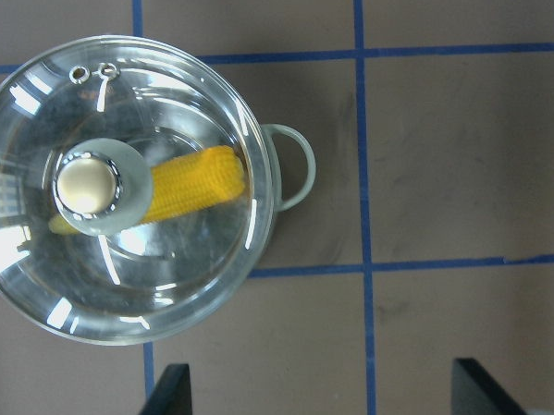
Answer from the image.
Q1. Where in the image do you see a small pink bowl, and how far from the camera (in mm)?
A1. I don't see any small pink bowl in this image.

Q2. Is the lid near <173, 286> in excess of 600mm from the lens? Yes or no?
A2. No

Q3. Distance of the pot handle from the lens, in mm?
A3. Approximately 456mm.

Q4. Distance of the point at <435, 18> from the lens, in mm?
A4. Looks like 454mm.

